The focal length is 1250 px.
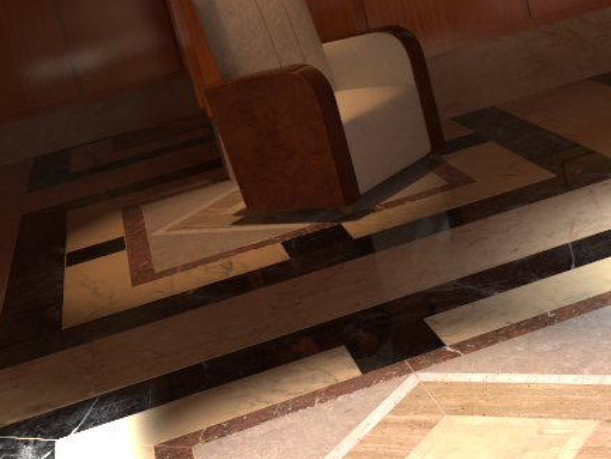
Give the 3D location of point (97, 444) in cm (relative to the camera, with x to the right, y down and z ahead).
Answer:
(-53, 55, 339)

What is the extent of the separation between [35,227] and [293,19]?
1674 millimetres

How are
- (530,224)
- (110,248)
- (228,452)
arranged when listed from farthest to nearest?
(110,248) → (530,224) → (228,452)

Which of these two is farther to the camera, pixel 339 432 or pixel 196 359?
pixel 196 359

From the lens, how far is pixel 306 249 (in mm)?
4542

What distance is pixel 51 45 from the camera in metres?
7.72

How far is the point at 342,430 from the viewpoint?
305cm

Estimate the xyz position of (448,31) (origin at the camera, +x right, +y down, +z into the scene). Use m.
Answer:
(0.68, -0.94, 5.86)

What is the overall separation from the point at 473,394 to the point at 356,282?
3.53ft

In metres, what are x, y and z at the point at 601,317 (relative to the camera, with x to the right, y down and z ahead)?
(0.78, 0.23, 3.25)

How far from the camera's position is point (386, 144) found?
4.95 metres

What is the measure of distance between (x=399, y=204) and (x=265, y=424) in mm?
1735

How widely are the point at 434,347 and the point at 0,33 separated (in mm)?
5011

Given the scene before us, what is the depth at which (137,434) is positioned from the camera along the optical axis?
3.38m

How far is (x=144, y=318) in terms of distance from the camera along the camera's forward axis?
4.28m

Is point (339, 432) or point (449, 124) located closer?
point (339, 432)

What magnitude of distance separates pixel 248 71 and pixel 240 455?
7.41 feet

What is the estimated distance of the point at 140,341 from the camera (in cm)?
407

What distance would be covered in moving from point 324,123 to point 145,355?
121 centimetres

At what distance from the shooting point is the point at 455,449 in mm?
2795

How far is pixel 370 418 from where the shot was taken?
10.1ft

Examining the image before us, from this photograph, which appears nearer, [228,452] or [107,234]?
[228,452]

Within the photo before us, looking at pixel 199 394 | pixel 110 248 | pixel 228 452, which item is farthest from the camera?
pixel 110 248
